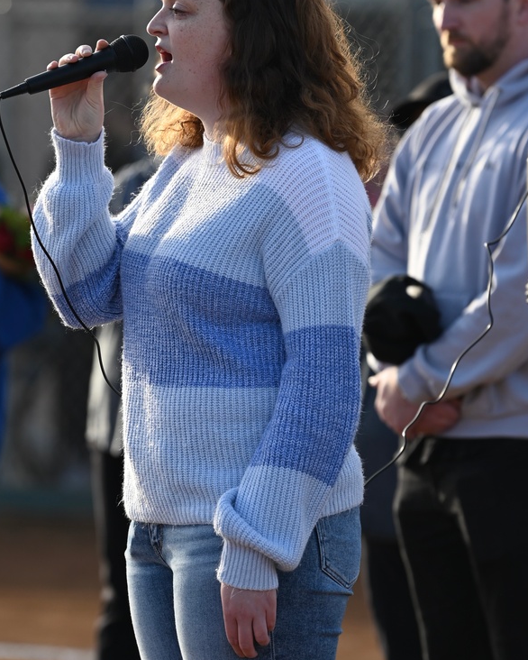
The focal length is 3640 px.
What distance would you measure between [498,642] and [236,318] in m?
2.61

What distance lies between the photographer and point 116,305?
6.97 m

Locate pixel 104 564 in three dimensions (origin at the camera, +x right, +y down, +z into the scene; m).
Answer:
(-0.49, 0.72, 11.18)

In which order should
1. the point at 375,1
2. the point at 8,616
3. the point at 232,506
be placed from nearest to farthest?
the point at 232,506
the point at 8,616
the point at 375,1

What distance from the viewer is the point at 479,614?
30.3 feet

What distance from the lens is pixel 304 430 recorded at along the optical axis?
6103 millimetres

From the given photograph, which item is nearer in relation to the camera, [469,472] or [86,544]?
[469,472]

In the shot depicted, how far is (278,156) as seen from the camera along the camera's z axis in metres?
6.41

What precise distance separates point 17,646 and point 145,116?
27.9 feet

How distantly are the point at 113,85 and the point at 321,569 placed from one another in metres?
15.6

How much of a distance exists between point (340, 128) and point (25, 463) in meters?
15.6

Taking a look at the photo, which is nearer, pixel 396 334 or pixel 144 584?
pixel 144 584

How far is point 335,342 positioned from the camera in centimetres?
619

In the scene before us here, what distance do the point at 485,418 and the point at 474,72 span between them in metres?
0.91

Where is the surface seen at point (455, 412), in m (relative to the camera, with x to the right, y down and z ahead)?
(0.47, 0.20, 8.98)

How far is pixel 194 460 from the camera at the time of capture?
6.33 metres

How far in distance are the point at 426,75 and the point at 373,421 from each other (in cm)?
1003

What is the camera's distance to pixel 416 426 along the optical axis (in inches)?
355

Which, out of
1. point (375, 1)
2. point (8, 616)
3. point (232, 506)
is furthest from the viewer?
point (375, 1)

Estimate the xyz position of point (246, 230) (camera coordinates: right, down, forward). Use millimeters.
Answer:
(-31, -173, 6328)

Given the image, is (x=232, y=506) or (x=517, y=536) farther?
(x=517, y=536)

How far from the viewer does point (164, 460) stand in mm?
6381

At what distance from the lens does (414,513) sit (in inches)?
361
